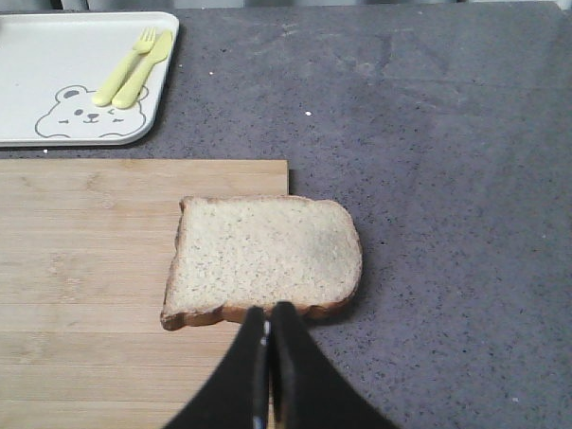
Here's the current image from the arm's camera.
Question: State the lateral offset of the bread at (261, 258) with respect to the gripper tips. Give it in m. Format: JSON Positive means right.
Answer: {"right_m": -0.008}

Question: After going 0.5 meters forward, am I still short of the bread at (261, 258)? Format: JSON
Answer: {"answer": false}

